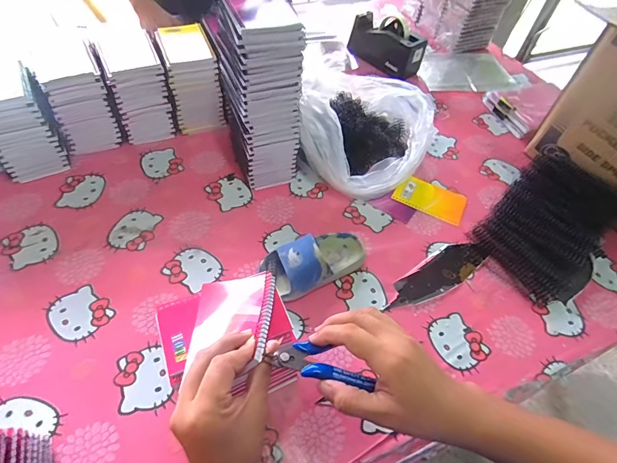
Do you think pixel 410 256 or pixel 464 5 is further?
pixel 464 5

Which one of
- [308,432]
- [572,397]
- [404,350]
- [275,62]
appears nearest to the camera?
[404,350]

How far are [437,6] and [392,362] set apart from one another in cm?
112.7

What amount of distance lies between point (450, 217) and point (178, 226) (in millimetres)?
480

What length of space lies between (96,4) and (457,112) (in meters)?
1.454

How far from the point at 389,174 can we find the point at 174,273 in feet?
1.339

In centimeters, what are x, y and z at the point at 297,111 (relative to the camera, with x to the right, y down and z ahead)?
(-1.8, -19.3, 58.3)

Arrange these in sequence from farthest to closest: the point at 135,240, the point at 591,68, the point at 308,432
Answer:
the point at 591,68, the point at 135,240, the point at 308,432

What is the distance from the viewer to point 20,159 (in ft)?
2.021

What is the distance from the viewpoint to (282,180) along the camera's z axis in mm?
689

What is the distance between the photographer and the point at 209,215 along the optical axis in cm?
63.4

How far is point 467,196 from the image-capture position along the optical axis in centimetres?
70.5

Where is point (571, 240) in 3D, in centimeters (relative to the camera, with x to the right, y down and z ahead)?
(44.1, 1.5, 61.0)

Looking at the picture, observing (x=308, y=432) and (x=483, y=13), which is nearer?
(x=308, y=432)

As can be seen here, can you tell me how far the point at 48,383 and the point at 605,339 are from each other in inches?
30.56

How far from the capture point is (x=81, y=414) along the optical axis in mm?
441

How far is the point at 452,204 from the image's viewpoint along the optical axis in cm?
67.4

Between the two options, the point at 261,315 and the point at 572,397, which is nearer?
the point at 261,315

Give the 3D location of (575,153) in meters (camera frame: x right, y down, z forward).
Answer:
(0.509, -0.149, 0.694)

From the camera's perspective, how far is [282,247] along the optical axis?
561 mm

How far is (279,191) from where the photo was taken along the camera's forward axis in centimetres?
67.9

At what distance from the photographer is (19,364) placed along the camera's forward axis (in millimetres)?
466

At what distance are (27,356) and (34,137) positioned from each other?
355 mm
